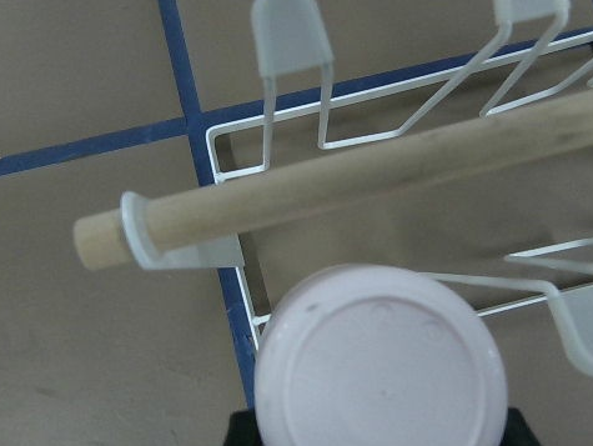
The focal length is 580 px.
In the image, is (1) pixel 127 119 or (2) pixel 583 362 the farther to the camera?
(1) pixel 127 119

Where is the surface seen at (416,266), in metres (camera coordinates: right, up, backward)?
(0.064, -0.024, -0.309)

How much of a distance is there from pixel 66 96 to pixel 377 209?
0.182m

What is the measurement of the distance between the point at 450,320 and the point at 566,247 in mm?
201

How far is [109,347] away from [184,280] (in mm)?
53

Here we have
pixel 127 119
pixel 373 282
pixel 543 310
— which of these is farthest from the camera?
pixel 127 119

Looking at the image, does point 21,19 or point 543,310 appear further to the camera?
point 21,19

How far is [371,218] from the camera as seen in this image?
1.026ft

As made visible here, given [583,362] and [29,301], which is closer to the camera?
[583,362]

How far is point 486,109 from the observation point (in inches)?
12.30

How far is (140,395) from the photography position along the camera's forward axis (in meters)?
0.313

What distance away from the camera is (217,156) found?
0.320 meters

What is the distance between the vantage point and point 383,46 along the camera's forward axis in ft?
1.048

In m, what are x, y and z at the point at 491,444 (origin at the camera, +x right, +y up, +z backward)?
(0.046, -0.052, -0.133)

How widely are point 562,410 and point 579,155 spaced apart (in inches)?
5.40

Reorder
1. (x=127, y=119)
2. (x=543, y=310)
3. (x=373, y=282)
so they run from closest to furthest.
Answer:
(x=373, y=282), (x=543, y=310), (x=127, y=119)

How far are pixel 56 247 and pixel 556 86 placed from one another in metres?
0.286

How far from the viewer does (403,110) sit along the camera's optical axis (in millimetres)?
317

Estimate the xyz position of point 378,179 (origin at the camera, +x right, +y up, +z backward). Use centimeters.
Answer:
(2.0, 1.1, -13.9)

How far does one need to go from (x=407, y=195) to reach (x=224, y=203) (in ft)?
0.619

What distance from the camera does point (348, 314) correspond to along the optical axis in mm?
135

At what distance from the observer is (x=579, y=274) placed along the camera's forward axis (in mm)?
303

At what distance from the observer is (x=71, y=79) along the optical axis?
330 millimetres
